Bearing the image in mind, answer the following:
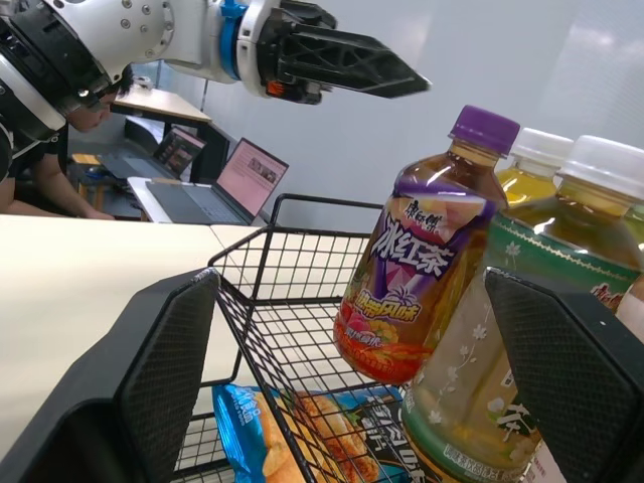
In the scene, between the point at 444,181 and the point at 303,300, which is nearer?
the point at 444,181

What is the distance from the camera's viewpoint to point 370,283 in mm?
207

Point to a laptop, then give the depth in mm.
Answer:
(242, 182), 1232 mm

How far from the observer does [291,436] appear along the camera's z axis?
0.446 feet

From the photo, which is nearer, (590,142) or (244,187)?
(590,142)

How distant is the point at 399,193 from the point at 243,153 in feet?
3.852

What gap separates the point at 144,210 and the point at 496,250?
108.2 centimetres

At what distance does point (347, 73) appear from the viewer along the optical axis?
233 millimetres

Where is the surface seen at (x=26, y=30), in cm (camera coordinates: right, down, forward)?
(-17.5, -12.5, 22.9)

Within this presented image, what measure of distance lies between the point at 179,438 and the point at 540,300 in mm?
77

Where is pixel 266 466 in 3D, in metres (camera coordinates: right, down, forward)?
(-0.037, 0.141, 0.247)

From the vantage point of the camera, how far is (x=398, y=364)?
20.5 centimetres

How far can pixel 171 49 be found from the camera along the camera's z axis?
0.276 metres

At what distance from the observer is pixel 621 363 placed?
0.061 m

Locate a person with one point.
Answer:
(89,119)

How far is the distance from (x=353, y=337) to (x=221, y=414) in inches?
5.16

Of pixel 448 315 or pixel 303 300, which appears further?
pixel 303 300

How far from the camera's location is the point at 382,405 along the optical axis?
1.046 ft

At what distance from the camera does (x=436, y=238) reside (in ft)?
0.597
